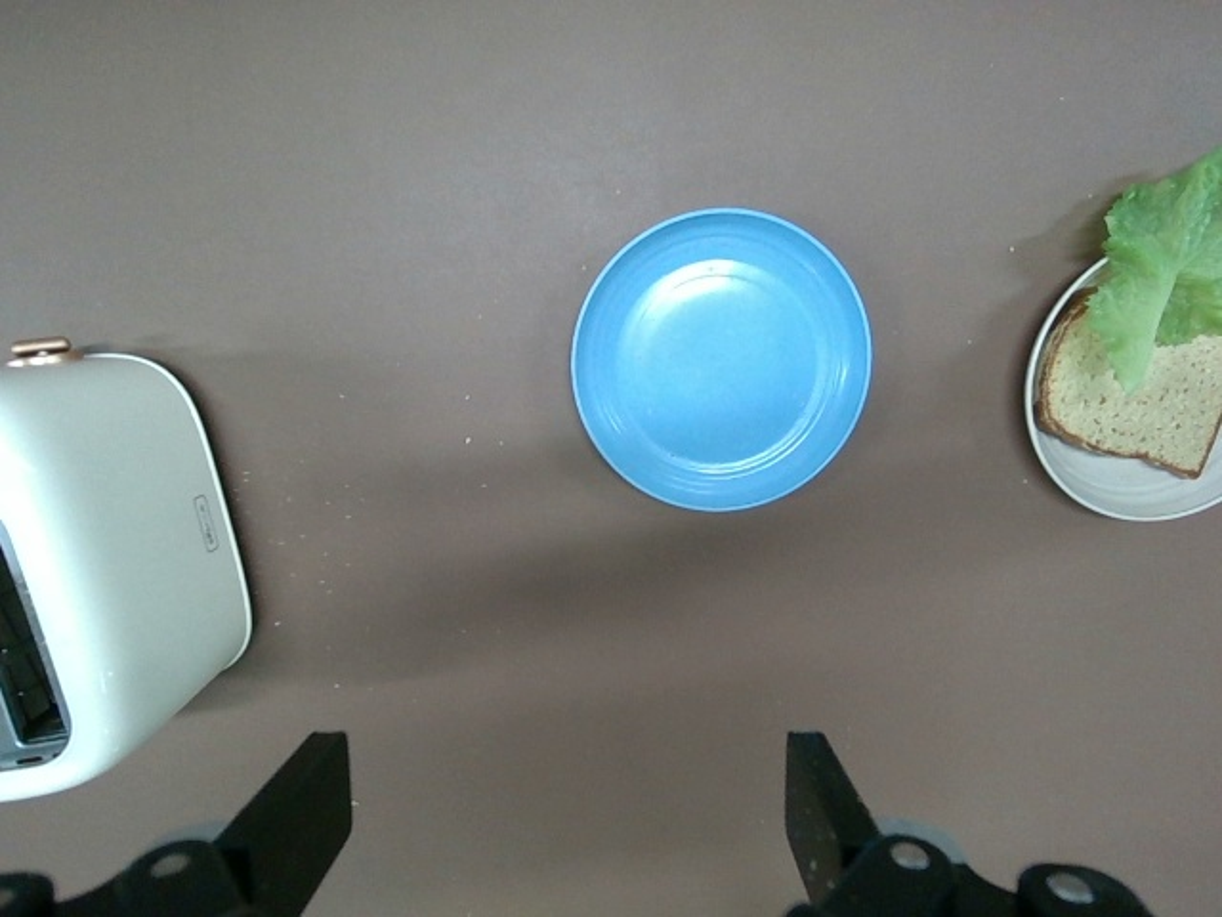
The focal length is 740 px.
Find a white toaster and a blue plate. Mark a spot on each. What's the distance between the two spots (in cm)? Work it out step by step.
White toaster: at (115, 554), depth ≈ 39.0 cm
Blue plate: at (724, 356), depth ≈ 50.2 cm
Offset in the image plane ≈ 36.1 cm
Depth offset = 50.2 − 39.0 = 11.2 cm
Straight-line distance = √(offset in the image plane² + depth offset²) = √(36.1² + 11.2²) = 37.8 cm
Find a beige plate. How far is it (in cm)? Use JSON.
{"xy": [1127, 501], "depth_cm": 52.3}
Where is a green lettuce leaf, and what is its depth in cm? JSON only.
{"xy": [1169, 268], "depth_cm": 46.5}
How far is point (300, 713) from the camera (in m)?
0.56
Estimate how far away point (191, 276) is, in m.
0.49
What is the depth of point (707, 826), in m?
0.59
